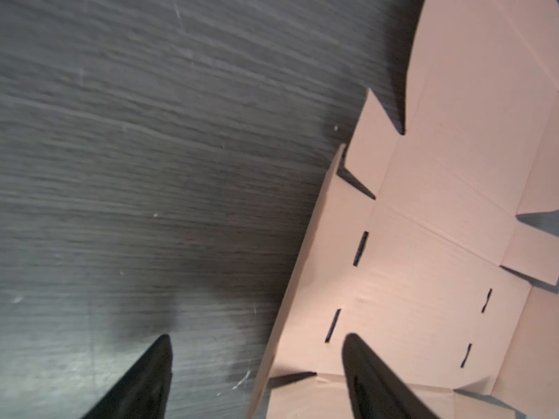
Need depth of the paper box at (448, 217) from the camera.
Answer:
About 6.7 in.
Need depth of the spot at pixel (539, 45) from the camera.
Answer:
About 7.2 in.
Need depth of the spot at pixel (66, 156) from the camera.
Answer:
About 3.1 in.
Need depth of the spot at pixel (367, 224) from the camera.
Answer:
About 5.4 in.
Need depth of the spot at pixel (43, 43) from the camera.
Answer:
About 2.9 in.
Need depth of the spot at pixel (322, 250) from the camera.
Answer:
About 4.7 in.
